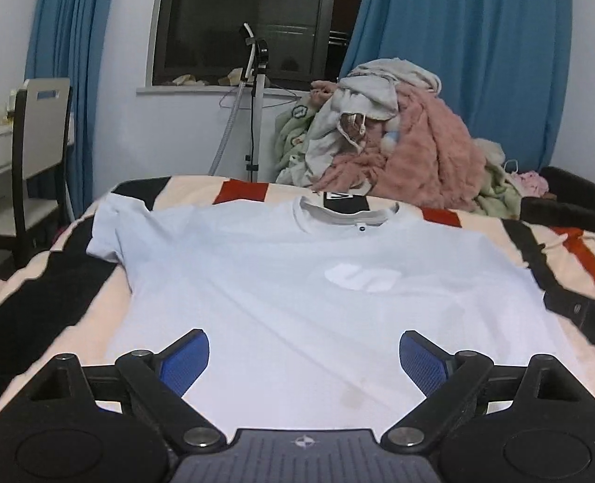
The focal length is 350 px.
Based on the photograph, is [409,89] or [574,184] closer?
[409,89]

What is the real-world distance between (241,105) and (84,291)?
141.1cm

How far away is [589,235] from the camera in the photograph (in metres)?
0.712

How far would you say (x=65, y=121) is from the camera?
3.742 ft

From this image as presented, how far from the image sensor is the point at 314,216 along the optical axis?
0.615 metres

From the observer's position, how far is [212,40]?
1.626 meters

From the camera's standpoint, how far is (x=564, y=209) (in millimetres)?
1153

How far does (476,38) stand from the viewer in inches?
59.38

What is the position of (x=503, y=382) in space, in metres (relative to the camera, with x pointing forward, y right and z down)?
(0.080, 0.058, 0.039)

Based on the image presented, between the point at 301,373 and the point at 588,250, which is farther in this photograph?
the point at 588,250

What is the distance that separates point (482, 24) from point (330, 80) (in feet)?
3.110

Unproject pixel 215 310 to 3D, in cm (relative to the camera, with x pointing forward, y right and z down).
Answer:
(34.8, -8.5, 7.1)

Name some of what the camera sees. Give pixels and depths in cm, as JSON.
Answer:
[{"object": "shirt", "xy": [255, 291], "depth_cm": 39.0}]

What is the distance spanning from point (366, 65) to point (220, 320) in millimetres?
1448

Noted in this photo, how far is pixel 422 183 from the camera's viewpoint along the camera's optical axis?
1.168 metres

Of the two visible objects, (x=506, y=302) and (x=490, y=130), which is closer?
(x=506, y=302)

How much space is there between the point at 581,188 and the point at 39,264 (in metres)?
2.196

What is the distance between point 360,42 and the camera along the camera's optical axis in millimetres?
1498
